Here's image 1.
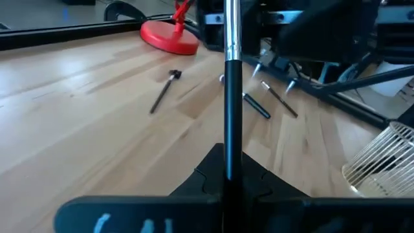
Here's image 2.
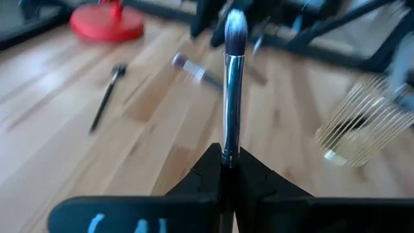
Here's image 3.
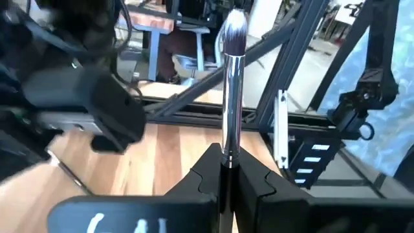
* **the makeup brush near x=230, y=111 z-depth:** 7.5 cm
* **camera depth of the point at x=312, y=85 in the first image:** 59.8 cm
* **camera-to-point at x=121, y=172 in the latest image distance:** 31.0 cm
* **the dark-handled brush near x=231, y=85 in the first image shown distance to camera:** 7.8 cm
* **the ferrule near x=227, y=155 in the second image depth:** 8.1 cm
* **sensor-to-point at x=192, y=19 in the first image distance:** 72.1 cm
